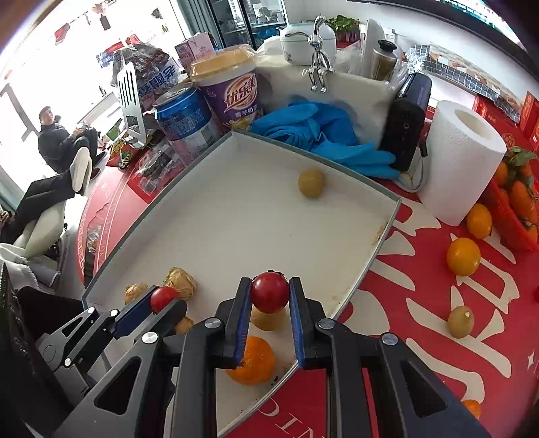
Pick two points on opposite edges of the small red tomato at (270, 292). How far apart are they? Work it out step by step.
Real size: about 2.4 cm
Endpoints: (270, 271), (270, 313)
Apparent size = 313 - 271 = 42 px
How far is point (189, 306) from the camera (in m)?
0.169
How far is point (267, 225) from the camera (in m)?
0.194
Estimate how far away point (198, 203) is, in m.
0.226
